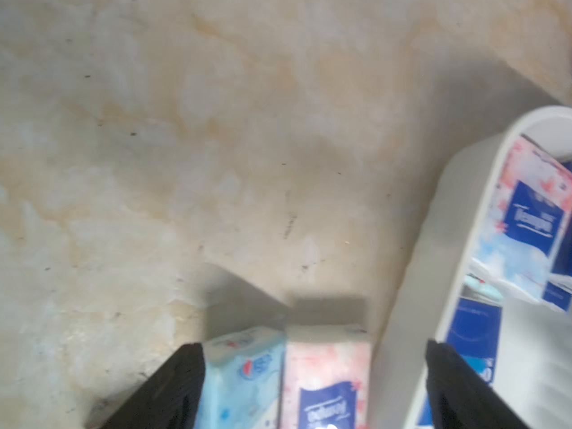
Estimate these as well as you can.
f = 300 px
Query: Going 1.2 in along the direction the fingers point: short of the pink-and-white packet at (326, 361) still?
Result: yep
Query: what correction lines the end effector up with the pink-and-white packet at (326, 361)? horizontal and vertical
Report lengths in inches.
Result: 0.1 in right / 2.6 in down
